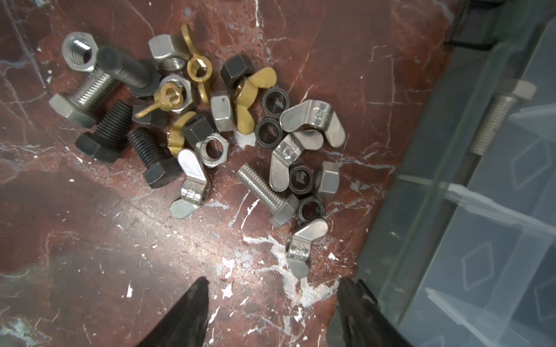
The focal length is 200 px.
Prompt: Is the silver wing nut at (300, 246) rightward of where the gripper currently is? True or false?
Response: true

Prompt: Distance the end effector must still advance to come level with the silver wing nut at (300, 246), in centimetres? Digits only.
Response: 4.9

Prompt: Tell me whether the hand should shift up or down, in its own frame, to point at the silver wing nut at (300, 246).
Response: down

